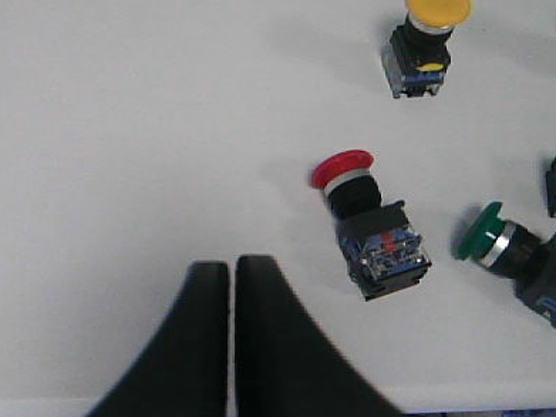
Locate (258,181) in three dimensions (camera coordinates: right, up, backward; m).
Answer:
(-0.012, 0.016, -0.425)

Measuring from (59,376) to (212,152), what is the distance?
0.15m

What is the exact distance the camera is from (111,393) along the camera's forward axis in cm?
7.7

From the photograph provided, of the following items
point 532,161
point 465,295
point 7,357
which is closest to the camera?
point 7,357

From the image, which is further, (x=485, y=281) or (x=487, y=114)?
(x=487, y=114)

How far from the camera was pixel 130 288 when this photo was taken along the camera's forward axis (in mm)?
386

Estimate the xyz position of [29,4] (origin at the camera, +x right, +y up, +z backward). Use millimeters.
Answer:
(-178, 144, -479)

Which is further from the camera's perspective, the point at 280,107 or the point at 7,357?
the point at 280,107

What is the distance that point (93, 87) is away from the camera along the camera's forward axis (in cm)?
44.8

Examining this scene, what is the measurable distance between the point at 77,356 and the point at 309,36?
26.4 centimetres

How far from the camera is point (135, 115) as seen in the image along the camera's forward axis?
17.33 inches

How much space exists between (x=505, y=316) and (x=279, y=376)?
0.34 meters

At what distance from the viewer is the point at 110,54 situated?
0.46 m

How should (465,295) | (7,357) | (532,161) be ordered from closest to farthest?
(7,357) < (465,295) < (532,161)

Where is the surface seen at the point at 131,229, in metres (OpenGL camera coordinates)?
(-0.084, -0.012, -0.402)

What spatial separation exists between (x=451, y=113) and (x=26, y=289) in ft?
0.94

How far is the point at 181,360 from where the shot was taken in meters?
0.09

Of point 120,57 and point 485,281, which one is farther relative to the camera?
point 120,57

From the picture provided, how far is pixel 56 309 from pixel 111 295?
0.03 meters

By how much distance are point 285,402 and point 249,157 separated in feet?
1.19

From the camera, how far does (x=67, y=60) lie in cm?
45.7

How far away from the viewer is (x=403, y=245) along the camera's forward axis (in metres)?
0.38

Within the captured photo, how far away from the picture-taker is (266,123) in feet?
1.47
